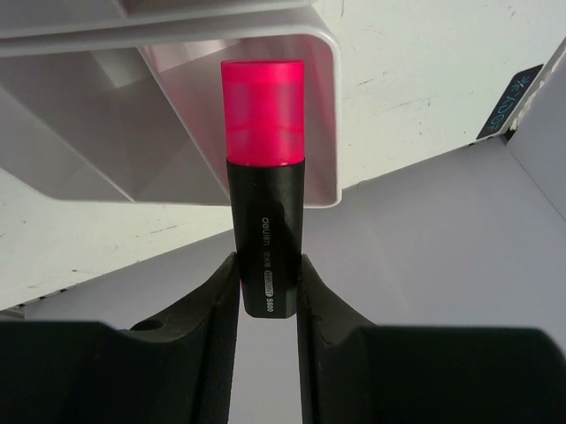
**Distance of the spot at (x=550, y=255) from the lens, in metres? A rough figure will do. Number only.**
0.44

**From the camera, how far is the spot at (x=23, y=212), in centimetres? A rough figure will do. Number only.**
29

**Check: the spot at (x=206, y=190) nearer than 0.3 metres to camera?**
Yes

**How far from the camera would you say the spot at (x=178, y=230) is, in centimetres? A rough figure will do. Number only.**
40

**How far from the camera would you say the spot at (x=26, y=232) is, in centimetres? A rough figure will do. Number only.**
32

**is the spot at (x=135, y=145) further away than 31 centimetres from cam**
No

